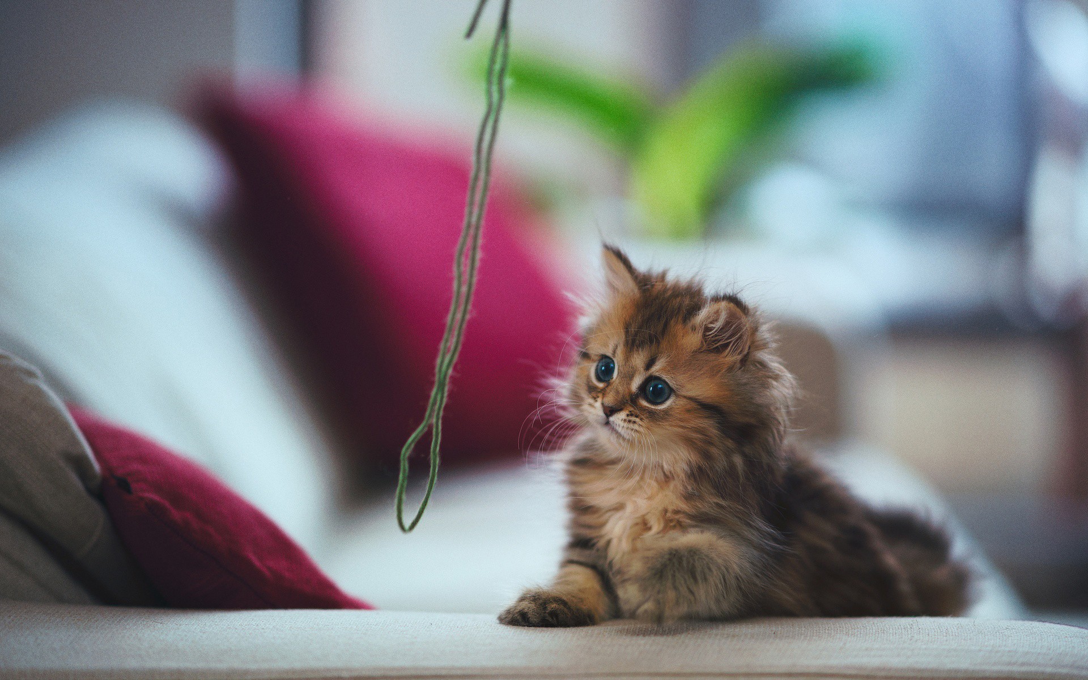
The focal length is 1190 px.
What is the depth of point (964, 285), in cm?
177.1
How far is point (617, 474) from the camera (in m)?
0.610
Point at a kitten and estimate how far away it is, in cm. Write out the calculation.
Location: (715, 481)
Edge pixels: (578, 364), (953, 615)
Size in the image = sqrt((953 - 578)**2 + (615 - 364)**2) = 451 px
Real size ~ 22.6 cm
Depth = focal length * real size / size in the image = 1190 * 22.6 / 451 = 59.6 cm
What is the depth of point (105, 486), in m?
0.574
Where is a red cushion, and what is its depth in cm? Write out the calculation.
Location: (392, 273)
Edge pixels: (242, 97), (522, 423)
Size in the image = sqrt((522 - 242)**2 + (423 - 97)**2) = 430 px
Real size ~ 35.3 cm
Depth = focal length * real size / size in the image = 1190 * 35.3 / 430 = 97.7 cm
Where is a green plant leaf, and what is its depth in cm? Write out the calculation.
Location: (727, 125)
Edge pixels: (638, 204), (859, 45)
Size in the image = sqrt((859 - 638)**2 + (204 - 45)**2) = 272 px
Real size ~ 33.4 cm
Depth = focal length * real size / size in the image = 1190 * 33.4 / 272 = 146.1 cm
